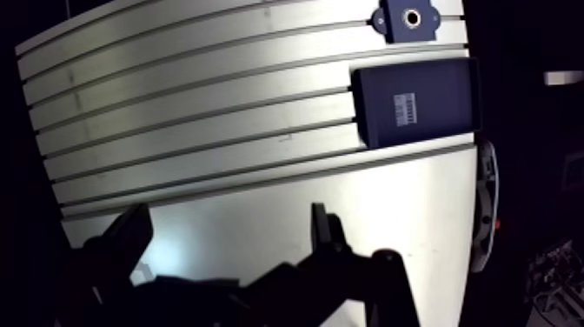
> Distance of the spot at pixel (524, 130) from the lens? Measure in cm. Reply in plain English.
From where the picture was taken, the spot at pixel (524, 130) is about 152.3 cm away.
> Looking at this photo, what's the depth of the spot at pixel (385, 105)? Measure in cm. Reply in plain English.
From the viewpoint of this photo, the spot at pixel (385, 105) is 50.2 cm away.
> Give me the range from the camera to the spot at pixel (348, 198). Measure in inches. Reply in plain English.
The spot at pixel (348, 198) lies at roughly 21.7 in from the camera.
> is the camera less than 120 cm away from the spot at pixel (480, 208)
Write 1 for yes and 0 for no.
1
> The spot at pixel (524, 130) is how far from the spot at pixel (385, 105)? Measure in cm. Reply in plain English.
Straight-line distance, the spot at pixel (385, 105) to the spot at pixel (524, 130): 156.4 cm.
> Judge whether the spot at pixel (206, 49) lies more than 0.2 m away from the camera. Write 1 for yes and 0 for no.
1
